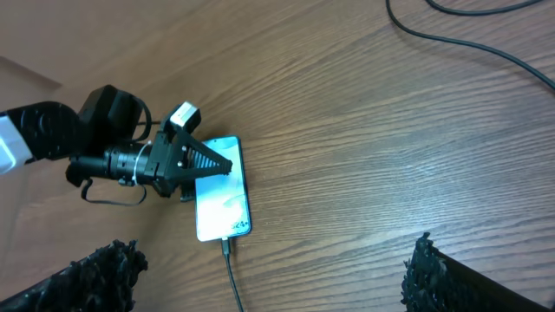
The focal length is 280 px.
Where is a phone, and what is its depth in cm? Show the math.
Location: (222, 199)
Opposite edges: (195, 191), (246, 185)
Apparent size = √((246 - 195)² + (191 - 185)²) = 51 px
Real size ≈ 8.1 cm
Depth = focal length × real size / apparent size = 280 × 8.1 / 51 = 44.5 cm
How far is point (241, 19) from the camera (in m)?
0.56
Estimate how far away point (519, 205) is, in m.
0.27
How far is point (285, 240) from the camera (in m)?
0.37
